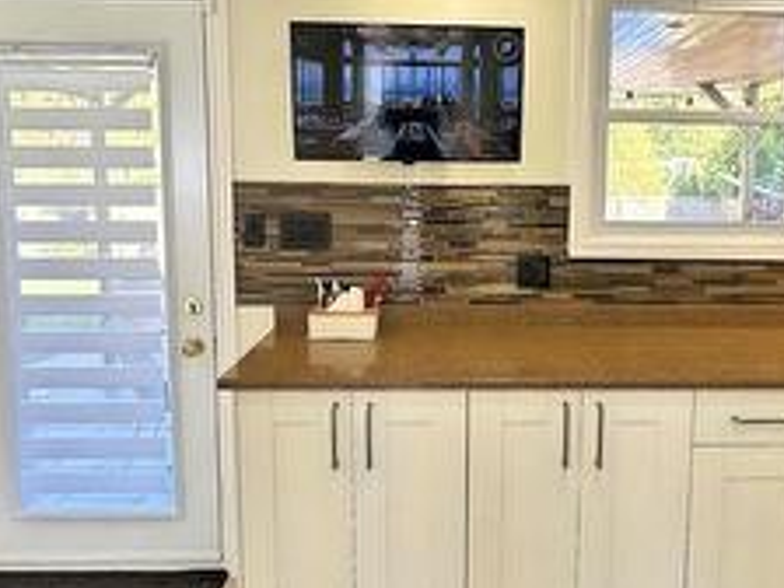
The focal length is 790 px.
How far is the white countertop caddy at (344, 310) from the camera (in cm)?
260.7
